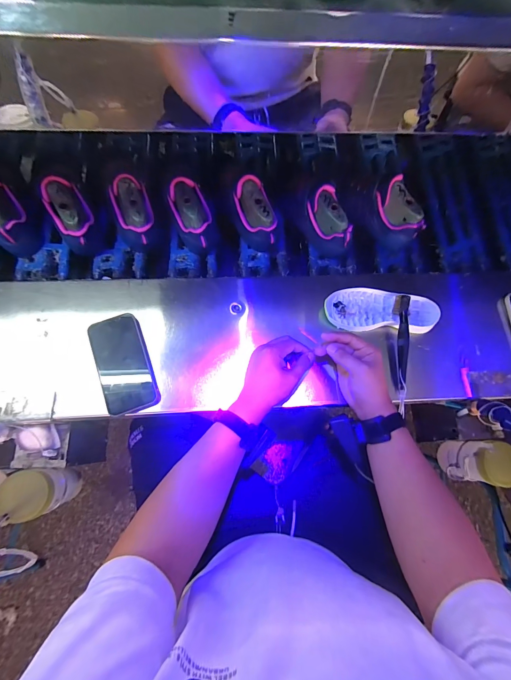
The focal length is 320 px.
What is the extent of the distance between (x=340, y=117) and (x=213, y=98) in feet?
0.93

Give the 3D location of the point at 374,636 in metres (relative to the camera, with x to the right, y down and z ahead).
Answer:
(0.104, 0.256, 0.262)

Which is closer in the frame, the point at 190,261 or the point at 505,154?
the point at 190,261

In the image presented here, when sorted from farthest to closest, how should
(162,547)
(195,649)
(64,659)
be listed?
(162,547) > (195,649) > (64,659)

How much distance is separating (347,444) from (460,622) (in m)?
0.23

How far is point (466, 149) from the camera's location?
29.32 inches

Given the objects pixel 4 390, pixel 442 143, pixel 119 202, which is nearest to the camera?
pixel 4 390

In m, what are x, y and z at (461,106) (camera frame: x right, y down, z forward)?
(0.560, -0.628, 0.842)

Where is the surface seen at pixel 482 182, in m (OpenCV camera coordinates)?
(0.540, -0.372, 0.732)

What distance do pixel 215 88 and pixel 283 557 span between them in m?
0.88

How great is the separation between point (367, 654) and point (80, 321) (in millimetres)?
586

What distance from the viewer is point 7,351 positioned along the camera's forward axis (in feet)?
1.80

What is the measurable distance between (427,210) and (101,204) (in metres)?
0.72

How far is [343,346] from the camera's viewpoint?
1.618 ft

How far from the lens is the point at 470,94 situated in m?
0.81

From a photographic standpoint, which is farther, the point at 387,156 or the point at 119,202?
the point at 387,156

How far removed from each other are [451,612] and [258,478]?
370mm

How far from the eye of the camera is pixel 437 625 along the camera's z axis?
0.33 meters

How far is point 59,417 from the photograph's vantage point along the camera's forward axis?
53.0cm

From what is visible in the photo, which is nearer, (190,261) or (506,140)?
(190,261)

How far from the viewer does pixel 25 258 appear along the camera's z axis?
644mm

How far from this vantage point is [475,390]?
0.53 metres

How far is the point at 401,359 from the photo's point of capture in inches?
20.75
